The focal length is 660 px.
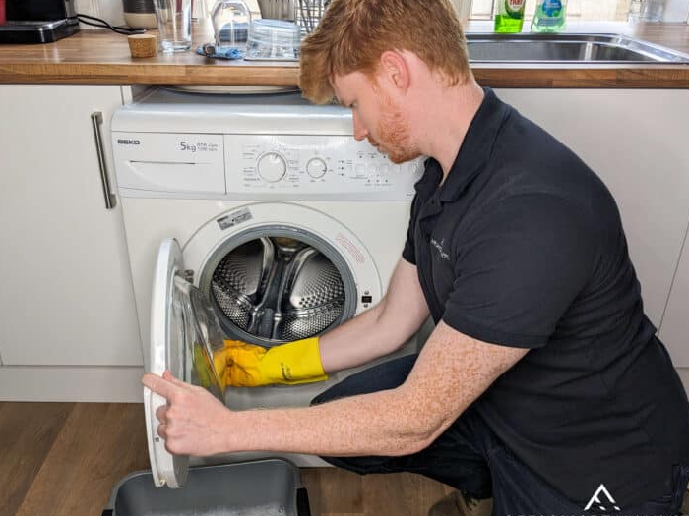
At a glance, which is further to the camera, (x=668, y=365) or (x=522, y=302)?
(x=668, y=365)

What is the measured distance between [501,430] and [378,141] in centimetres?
54

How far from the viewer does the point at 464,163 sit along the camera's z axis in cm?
98

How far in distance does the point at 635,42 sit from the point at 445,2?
4.14 ft

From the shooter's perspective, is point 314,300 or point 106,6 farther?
point 106,6

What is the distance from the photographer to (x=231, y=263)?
1638mm

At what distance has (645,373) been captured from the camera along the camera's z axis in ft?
3.45

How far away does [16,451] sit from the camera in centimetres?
174

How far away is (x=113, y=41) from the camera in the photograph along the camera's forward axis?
5.87 feet

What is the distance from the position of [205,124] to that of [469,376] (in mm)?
783

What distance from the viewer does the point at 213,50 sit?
5.14 ft

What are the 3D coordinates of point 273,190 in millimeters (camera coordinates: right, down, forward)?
(-151, -144, 1403)

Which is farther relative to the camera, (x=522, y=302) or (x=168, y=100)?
(x=168, y=100)

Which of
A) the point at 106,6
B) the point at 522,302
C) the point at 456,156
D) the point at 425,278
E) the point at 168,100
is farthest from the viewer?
the point at 106,6

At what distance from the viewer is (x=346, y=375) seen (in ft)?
5.13

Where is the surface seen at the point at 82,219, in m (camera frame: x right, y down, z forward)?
(-0.65, -0.09, 1.62)

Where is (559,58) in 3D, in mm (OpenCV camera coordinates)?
(673, -626, 2088)

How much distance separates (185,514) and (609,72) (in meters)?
1.39

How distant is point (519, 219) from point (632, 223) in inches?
38.2

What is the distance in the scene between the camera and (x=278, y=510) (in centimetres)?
151

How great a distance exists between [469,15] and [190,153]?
4.53 feet

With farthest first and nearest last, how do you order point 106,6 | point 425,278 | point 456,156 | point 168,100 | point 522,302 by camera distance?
point 106,6 > point 168,100 > point 425,278 > point 456,156 > point 522,302

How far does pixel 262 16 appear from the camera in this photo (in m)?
1.82
